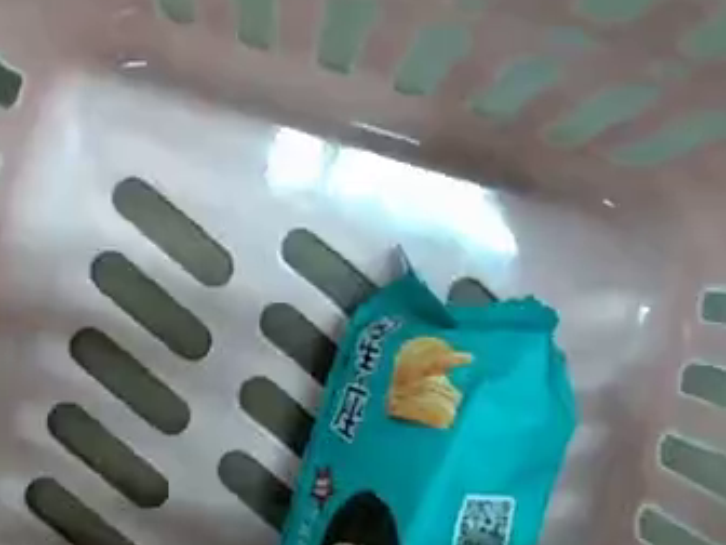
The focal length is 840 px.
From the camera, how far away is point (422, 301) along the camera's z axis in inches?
6.88

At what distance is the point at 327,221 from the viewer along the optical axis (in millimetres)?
198

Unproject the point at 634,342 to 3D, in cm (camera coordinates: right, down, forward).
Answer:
(6.5, 1.7, 20.2)

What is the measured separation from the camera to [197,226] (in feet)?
0.638

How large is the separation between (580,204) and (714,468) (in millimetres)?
66

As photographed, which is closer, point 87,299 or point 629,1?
point 629,1

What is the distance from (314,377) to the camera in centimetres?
19.8

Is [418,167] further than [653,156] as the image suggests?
Yes

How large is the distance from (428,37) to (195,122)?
0.072m

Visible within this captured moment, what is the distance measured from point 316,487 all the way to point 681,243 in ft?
0.322

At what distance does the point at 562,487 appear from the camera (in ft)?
0.669

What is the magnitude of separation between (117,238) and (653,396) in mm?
129

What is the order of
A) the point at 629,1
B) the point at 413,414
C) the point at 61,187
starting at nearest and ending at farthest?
the point at 629,1
the point at 413,414
the point at 61,187

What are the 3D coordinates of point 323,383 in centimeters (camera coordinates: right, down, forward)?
(-1.0, 2.6, 19.8)

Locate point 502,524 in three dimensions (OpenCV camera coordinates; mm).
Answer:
(26, 48, 159)

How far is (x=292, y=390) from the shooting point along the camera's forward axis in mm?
198

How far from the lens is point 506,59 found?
14.1cm

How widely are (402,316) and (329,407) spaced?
0.027 meters

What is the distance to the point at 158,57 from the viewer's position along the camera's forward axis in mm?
186

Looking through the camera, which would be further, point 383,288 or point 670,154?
point 383,288

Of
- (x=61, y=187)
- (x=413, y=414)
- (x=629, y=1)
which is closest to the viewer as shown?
(x=629, y=1)

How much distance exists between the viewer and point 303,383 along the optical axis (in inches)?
7.80
